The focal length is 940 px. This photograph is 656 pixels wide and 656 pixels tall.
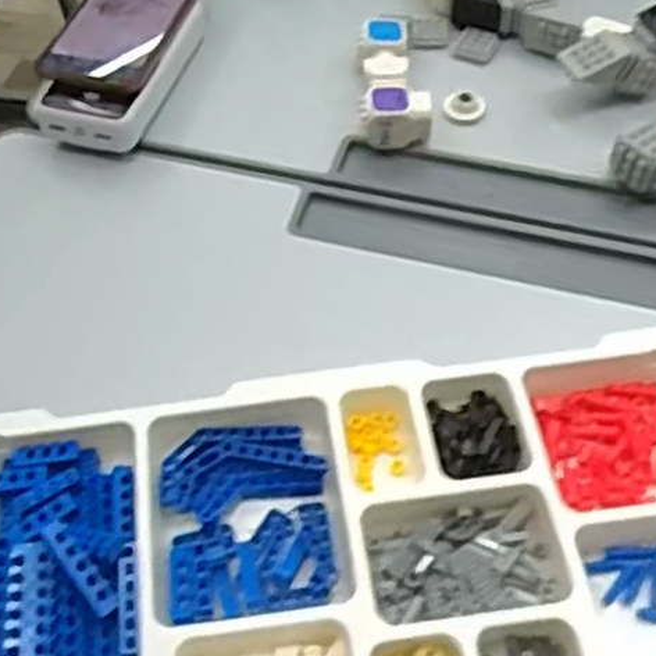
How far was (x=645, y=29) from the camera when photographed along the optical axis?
0.61m

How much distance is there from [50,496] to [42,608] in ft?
0.19

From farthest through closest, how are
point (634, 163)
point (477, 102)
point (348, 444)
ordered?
point (477, 102) > point (634, 163) > point (348, 444)

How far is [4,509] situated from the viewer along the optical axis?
45.9 cm

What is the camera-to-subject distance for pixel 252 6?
69.9cm

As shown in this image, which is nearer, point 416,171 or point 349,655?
point 349,655

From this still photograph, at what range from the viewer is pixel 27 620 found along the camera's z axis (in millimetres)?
412

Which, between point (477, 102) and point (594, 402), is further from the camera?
point (477, 102)

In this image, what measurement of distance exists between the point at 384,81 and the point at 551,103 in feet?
0.38

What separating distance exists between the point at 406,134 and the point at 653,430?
23.3 centimetres

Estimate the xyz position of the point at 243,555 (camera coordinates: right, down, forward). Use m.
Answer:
(-0.040, 0.106, 0.456)

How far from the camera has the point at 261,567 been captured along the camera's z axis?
17.80 inches

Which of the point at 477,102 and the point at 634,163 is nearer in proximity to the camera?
the point at 634,163

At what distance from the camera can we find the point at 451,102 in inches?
24.39

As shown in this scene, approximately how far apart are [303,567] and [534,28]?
0.40 metres

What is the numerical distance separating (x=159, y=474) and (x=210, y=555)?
0.05 m

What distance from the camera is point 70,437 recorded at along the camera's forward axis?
0.48 metres

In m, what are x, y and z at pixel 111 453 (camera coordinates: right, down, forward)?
(-0.110, 0.063, 0.480)

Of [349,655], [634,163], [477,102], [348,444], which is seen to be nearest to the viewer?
[349,655]

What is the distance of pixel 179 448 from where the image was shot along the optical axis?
18.75 inches

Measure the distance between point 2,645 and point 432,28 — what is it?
0.49 metres

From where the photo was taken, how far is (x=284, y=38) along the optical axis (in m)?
0.69

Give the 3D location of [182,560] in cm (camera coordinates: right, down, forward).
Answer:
(-6.9, 10.9, 45.4)
